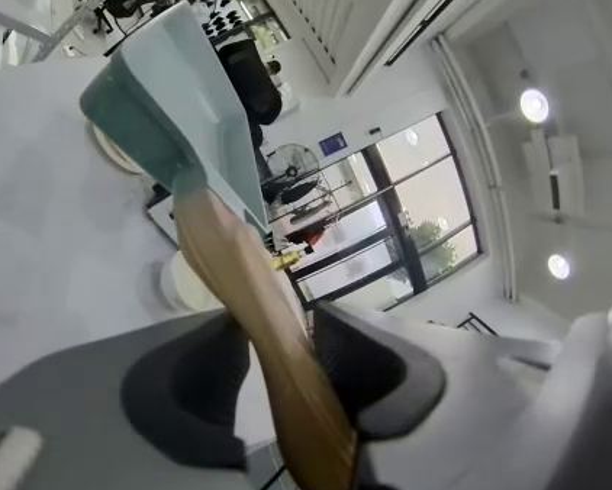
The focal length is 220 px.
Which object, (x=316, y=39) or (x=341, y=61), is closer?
(x=341, y=61)

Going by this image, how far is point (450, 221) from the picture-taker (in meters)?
4.488

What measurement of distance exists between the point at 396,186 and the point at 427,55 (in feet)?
9.206

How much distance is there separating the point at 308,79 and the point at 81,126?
4.047 meters

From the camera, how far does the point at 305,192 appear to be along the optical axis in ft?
11.713

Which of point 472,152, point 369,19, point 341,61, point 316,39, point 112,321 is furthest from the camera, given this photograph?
point 472,152

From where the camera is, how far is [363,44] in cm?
172.9

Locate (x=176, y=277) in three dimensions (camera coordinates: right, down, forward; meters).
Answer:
(-0.174, 0.050, 0.269)

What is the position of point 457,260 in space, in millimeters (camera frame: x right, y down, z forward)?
(3540, 464, 4785)

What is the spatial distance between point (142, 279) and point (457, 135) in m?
5.298

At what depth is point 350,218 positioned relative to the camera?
4.284 metres

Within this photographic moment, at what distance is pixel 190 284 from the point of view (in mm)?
296

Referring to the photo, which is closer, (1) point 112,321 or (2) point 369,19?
(1) point 112,321

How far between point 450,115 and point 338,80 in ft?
8.425

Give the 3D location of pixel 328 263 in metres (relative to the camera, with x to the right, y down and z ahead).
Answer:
(0.455, 0.370, 4.501)

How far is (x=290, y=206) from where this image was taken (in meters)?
3.708

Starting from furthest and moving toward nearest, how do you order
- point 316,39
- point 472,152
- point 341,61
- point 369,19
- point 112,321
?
point 472,152, point 316,39, point 341,61, point 369,19, point 112,321

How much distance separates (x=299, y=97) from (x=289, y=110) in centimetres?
36.0

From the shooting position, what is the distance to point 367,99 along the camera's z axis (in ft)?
11.119

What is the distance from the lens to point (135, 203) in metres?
0.281

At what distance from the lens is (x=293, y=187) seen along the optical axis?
3.656 meters

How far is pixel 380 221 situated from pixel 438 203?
137.3cm

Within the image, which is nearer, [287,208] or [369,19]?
[369,19]
